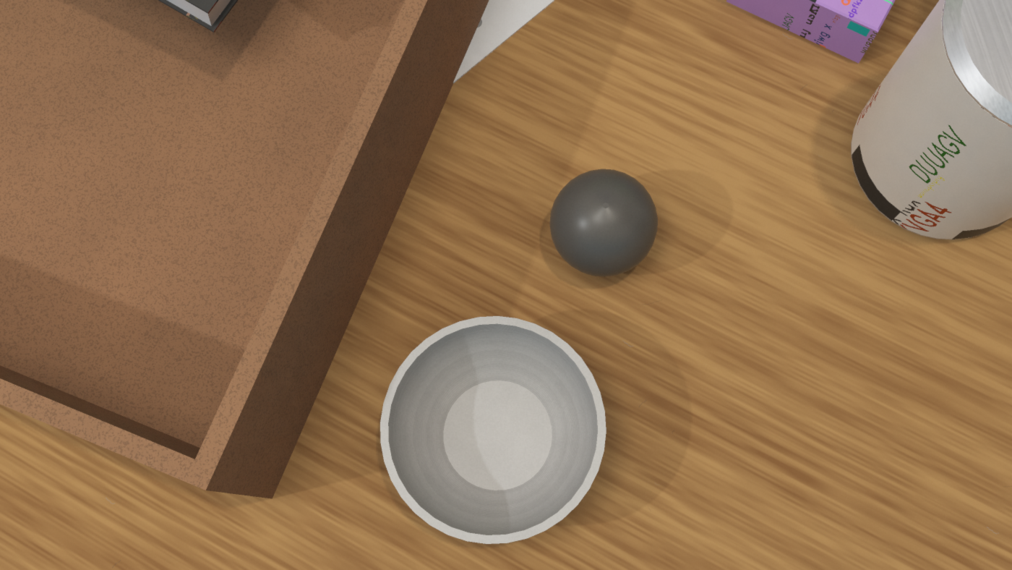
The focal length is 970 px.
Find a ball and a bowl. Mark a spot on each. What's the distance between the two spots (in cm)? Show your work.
Ball: at (603, 223), depth ≈ 36.6 cm
Bowl: at (493, 430), depth ≈ 38.7 cm
Gap in the image plane ≈ 9.1 cm
Depth gap = 38.7 - 36.6 = 2.1 cm
Distance = √(gap in the image plane² + depth gap²) = √(9.1² + 2.1²) = 9.3 cm
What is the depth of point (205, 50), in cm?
43.8
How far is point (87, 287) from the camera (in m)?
0.413
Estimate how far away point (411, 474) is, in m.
0.369
